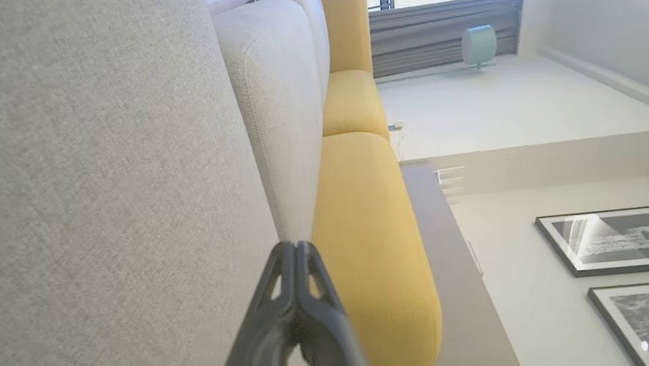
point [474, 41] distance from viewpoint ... 3.18 m
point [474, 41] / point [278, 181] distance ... 3.02 m
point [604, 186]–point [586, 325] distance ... 1.09 m
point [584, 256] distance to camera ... 1.60 m
